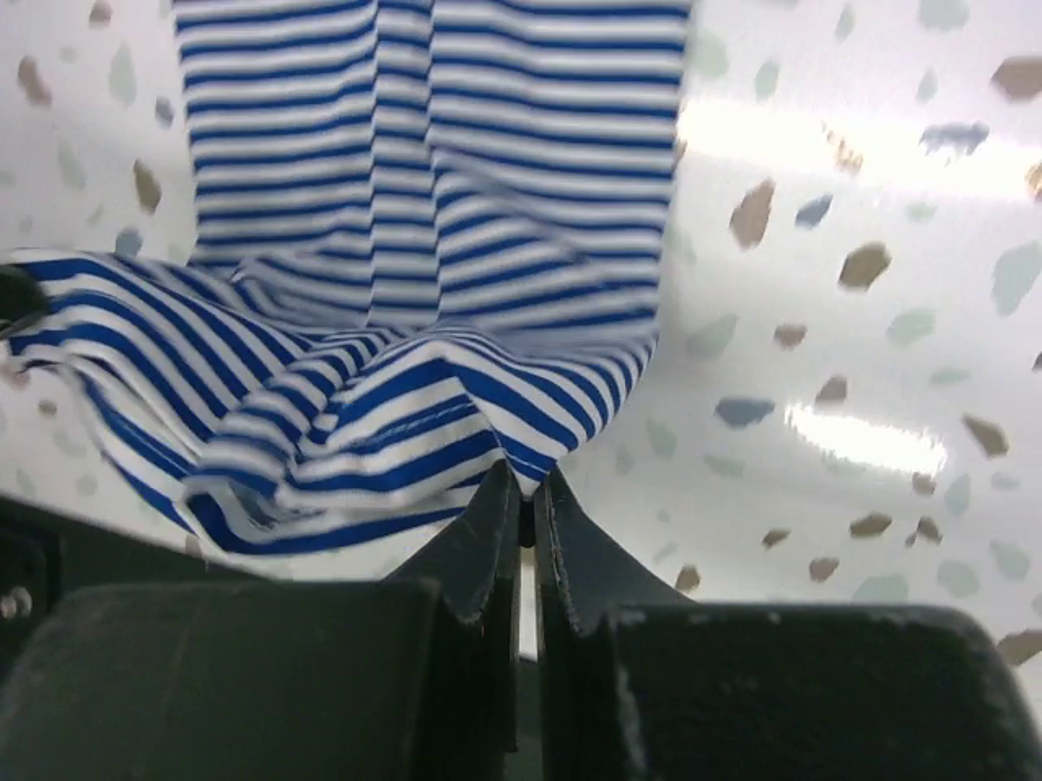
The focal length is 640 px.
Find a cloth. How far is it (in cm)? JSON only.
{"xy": [414, 300], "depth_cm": 23.2}
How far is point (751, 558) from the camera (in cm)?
23.8
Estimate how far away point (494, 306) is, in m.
0.225
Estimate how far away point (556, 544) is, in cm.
9.3
